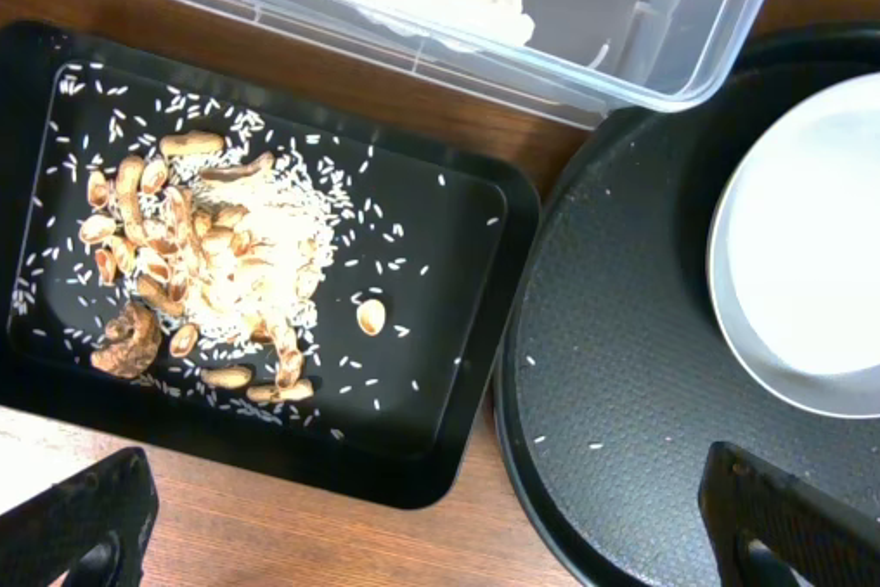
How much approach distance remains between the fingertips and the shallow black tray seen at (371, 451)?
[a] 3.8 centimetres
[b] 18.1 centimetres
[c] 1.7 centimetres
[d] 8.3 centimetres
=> b
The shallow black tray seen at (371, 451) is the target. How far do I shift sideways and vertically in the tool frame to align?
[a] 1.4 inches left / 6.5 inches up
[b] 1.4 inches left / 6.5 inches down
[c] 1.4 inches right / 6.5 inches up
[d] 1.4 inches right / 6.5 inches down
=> b
